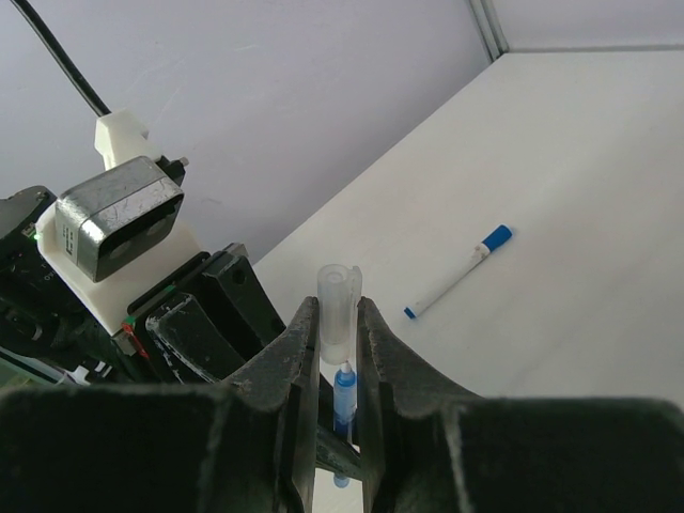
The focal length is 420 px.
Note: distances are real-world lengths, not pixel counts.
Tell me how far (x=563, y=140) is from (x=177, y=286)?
0.499 meters

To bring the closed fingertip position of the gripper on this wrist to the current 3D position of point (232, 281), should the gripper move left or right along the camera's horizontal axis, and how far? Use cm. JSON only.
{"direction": "left", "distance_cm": 5.2}

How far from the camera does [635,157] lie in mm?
434

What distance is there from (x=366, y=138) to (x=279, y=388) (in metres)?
0.773

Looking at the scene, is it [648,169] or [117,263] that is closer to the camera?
[117,263]

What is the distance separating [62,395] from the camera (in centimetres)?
3.5

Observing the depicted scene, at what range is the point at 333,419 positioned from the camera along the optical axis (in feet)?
0.648

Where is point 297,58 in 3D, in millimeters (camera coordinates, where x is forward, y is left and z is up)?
(700, 81, 334)

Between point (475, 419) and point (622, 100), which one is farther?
point (622, 100)

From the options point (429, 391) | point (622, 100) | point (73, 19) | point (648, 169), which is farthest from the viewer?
point (73, 19)

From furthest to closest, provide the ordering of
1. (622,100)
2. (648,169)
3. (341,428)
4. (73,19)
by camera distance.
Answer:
(73,19), (622,100), (648,169), (341,428)

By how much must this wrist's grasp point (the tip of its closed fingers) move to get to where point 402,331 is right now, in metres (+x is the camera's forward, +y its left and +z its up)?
(0.299, -0.063, -0.064)

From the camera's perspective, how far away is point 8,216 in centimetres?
20.9

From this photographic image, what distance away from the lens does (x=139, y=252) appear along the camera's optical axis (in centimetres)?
18.6

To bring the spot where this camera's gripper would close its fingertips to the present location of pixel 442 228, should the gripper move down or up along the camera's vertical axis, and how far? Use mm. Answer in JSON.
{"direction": "up", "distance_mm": 52}

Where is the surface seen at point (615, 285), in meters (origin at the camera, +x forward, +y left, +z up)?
(0.352, -0.229, -0.025)

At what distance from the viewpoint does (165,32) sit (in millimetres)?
616

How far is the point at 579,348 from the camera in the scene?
0.333 m

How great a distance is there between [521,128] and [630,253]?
0.280m

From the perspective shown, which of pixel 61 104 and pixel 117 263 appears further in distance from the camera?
pixel 61 104

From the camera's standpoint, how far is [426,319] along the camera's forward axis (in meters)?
0.441

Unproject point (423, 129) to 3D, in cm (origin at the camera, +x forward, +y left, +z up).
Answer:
(73.7, -13.8, 22.4)

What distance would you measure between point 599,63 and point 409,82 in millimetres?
319

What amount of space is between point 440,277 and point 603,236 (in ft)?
0.537

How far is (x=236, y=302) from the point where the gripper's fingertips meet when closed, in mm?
71

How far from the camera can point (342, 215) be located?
0.689m

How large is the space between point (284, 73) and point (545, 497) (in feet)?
2.484
